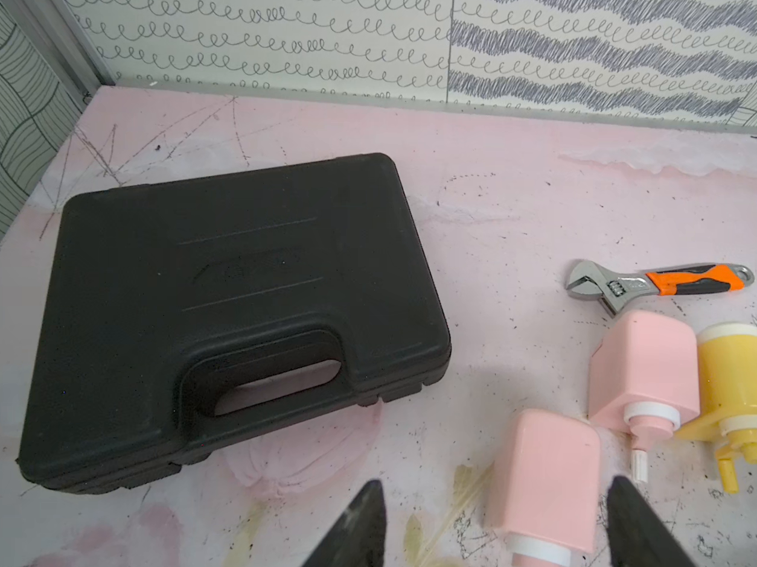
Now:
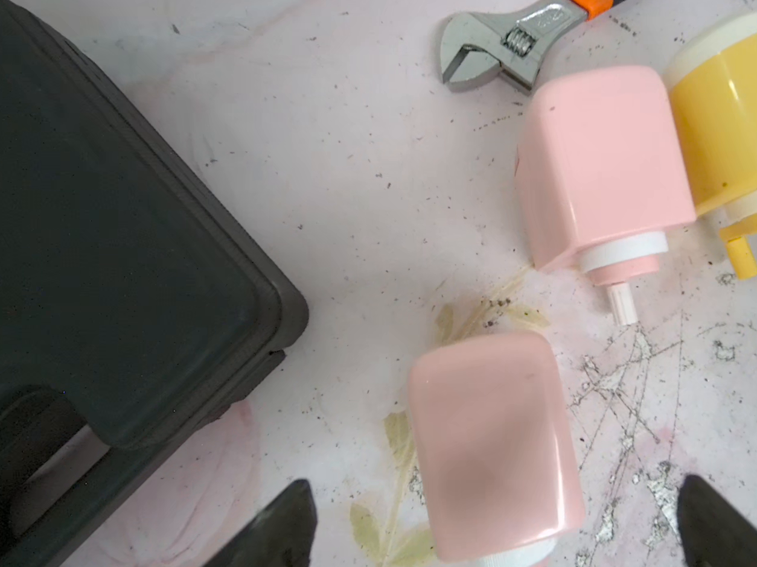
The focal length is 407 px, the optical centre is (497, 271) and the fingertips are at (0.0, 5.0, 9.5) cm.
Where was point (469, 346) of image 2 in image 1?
[557, 414]
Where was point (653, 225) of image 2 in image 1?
[674, 402]
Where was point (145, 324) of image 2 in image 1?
[397, 324]
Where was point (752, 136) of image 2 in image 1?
[738, 383]
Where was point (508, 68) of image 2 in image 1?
[606, 298]
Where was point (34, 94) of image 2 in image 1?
[397, 209]
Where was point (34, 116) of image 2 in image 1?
[393, 217]
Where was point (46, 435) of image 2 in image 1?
[292, 360]
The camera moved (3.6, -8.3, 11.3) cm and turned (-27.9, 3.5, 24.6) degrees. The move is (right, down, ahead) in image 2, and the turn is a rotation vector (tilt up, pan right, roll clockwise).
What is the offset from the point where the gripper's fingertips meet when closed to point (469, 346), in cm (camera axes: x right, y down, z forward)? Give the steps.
Same point in image 1: (557, 414)
Lens distortion: small
With the camera's turn undone = (557, 414) rotated by (27.9, -3.5, -24.6) degrees = (541, 184)
Parallax in y = 184 - 346 = -162 px
Pixels from centre = 184 - 271 = -87 px
Depth = (focal length * move down - pixels from centre * move ahead) / parallax = (407 * (-8.3) - (-87) * 11.3) / (-162) = (-3378.1 - (-983.1)) / (-162) = -2395 / (-162) = 14.8 cm
Right of the camera = (x - centre x) * depth / focal length = (469 - 497) * 14.8 / 407 = -1.0 cm
Down from the camera = (y - centre y) * depth / focal length = (346 - 271) * 14.8 / 407 = 2.7 cm
From the fingertips = (right, down, depth) - fingertips = (-1.0, 2.7, 14.8) - (0.0, 5.0, 9.5) = (-1.0, -2.3, 5.3) cm
If I closed now, would that point be between the fingertips? no
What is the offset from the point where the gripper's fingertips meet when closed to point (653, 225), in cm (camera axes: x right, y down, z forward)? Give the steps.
Same point in image 1: (674, 402)
Lens distortion: small, but non-square pixels can throw off triangulation
Depth by eye ~ 14.8 cm
Right of the camera = (x - centre x) * depth / focal length = (653 - 497) * 14.8 / 407 = 5.7 cm
Down from the camera = (y - centre y) * depth / focal length = (225 - 271) * 14.8 / 407 = -1.7 cm
From the fingertips = (right, down, depth) - fingertips = (5.7, -1.7, 14.8) - (0.0, 5.0, 9.5) = (5.7, -6.7, 5.3) cm
If I closed now, would that point be between the fingertips? no
